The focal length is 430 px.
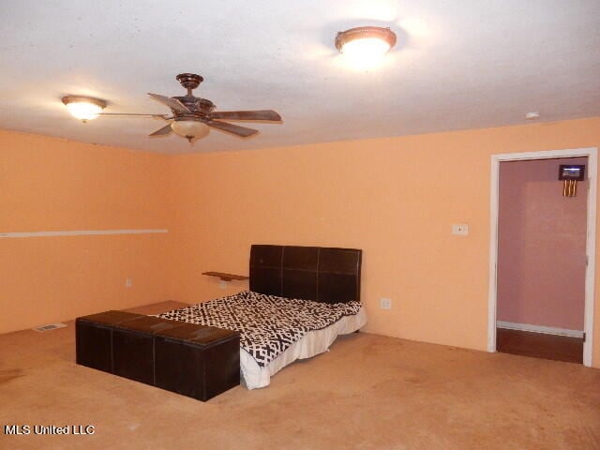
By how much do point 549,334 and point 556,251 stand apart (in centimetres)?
100

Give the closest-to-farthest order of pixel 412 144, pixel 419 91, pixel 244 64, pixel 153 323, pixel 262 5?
pixel 262 5
pixel 244 64
pixel 419 91
pixel 153 323
pixel 412 144

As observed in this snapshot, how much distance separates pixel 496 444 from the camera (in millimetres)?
2605

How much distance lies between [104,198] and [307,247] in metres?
2.92

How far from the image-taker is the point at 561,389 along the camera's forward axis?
3.43 m

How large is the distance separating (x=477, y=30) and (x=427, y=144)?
266cm

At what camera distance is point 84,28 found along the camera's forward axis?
209 cm

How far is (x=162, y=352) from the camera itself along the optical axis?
131 inches

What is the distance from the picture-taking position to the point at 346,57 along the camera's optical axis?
240 cm

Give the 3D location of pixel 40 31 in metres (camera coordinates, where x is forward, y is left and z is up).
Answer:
(2.13, 1.29, 0.96)

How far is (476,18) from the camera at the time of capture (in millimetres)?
1938

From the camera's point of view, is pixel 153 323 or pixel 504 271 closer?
pixel 153 323

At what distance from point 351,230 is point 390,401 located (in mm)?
2351

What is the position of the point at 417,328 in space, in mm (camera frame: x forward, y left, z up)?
(4770, -1309, -1152)

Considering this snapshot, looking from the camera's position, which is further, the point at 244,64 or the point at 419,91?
the point at 419,91

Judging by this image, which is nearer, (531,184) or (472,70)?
(472,70)

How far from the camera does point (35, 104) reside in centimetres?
359

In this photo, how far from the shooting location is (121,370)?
358cm

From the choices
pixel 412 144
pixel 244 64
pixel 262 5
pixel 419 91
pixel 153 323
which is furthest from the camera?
pixel 412 144

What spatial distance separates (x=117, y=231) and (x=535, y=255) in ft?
18.3

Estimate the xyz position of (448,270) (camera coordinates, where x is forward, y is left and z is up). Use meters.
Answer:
(4.57, -1.58, -0.48)

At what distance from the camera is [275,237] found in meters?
5.75

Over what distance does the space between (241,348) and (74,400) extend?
1.26 metres
